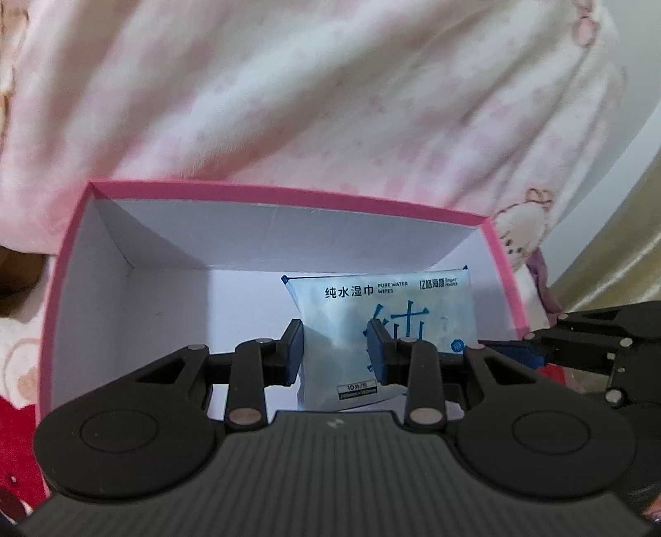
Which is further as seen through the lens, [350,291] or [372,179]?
[372,179]

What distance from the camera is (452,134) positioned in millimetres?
198

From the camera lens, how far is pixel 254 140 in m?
0.167

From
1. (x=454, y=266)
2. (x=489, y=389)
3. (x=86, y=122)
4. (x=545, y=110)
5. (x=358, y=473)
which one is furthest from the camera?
(x=454, y=266)

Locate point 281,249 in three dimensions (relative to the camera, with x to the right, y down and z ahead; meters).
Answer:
(-0.038, -0.006, 0.222)

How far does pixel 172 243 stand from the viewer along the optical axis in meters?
0.196

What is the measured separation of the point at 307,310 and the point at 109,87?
16.2 cm

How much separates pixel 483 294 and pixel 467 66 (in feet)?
0.553

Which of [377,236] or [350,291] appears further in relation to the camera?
[377,236]

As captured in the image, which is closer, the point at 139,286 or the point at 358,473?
the point at 358,473

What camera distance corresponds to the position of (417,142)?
199 mm

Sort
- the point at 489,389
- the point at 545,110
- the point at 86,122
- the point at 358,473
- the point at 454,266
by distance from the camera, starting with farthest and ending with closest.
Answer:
the point at 454,266, the point at 545,110, the point at 86,122, the point at 489,389, the point at 358,473

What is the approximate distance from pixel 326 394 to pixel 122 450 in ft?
0.362

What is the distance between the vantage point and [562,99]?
0.606 feet

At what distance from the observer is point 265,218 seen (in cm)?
18.7

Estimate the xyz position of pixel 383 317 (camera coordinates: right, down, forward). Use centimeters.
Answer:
(2.6, 3.2, 16.2)

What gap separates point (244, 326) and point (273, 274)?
0.051 meters

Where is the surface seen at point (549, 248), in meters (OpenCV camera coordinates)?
(0.616, -0.024, 0.729)

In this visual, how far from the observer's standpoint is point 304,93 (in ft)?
0.507

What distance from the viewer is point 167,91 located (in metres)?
0.131

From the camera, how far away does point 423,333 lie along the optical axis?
0.164 metres

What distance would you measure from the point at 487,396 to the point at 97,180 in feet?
0.647

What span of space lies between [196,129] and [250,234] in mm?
79
